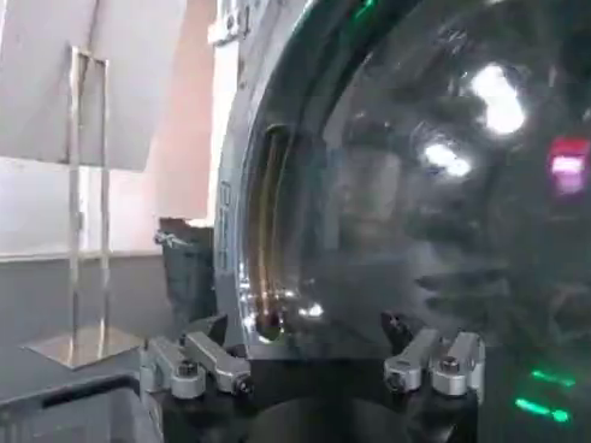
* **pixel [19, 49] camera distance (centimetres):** 120.4
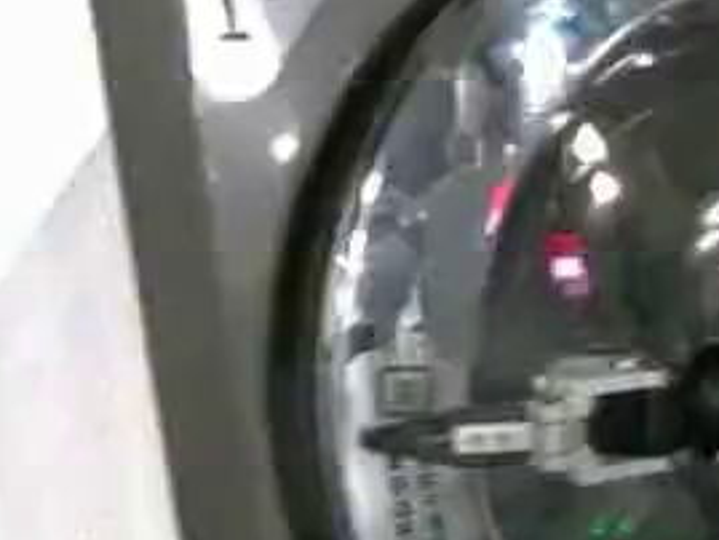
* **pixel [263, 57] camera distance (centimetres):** 46.2
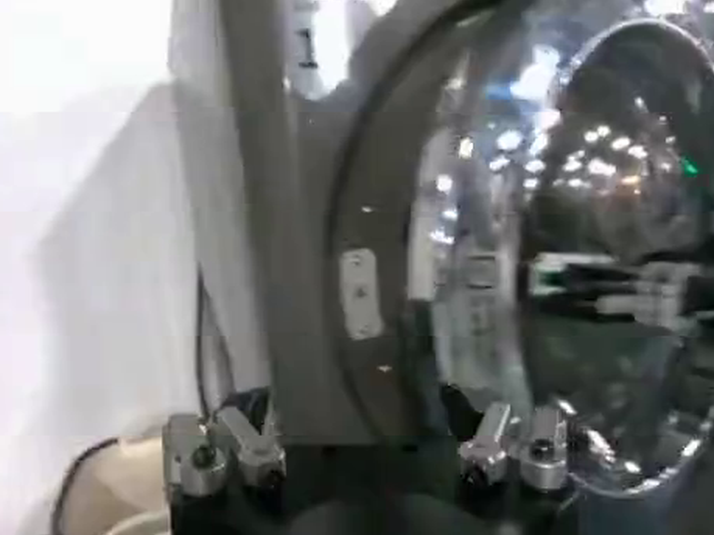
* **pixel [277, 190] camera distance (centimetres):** 45.3
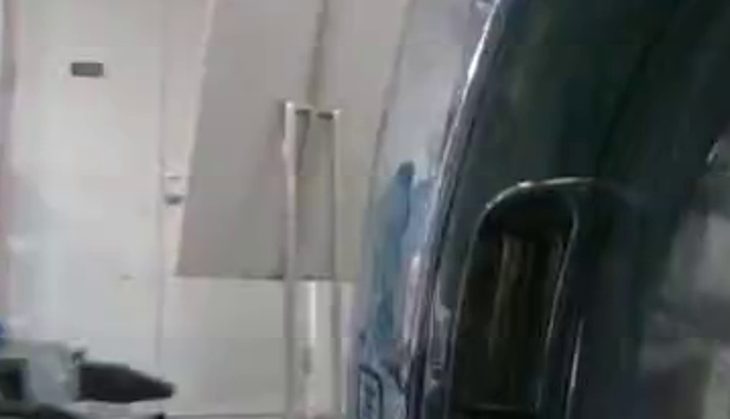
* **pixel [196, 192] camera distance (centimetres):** 141.1
